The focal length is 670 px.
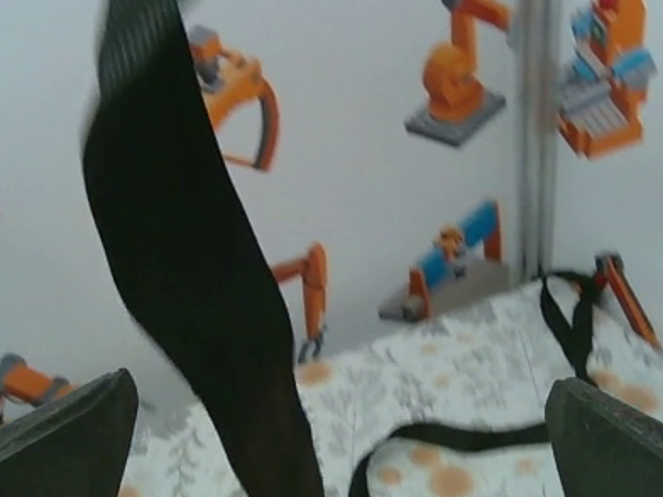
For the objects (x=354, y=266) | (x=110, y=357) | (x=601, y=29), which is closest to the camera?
(x=601, y=29)

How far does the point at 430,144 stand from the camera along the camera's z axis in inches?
30.01

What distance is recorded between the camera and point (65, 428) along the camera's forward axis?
0.367 feet

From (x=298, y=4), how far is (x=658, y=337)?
503 mm

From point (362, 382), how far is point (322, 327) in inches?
5.10

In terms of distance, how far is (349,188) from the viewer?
0.750 m

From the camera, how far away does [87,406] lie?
122 millimetres

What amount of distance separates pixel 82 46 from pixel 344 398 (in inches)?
16.29

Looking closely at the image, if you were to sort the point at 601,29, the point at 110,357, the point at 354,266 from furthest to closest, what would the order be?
the point at 354,266 > the point at 110,357 > the point at 601,29

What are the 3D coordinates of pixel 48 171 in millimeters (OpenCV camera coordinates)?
(-264, -71, 633)

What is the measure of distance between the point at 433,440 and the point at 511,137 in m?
0.379

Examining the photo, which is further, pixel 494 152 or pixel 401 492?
pixel 494 152

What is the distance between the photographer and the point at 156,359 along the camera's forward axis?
2.479 ft

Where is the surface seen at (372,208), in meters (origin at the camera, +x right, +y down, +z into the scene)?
(0.048, -0.045, 0.772)

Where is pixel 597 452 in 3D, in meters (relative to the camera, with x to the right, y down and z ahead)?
(0.049, 0.037, 0.117)

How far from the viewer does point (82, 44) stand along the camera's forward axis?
599 mm

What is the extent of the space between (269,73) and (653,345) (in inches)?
19.26

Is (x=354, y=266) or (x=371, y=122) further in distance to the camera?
(x=354, y=266)

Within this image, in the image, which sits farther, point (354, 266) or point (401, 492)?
point (354, 266)

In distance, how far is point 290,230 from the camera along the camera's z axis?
2.452 feet

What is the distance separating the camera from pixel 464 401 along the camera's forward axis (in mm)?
654

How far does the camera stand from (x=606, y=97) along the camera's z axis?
27.00 inches

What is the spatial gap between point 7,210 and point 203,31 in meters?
0.249
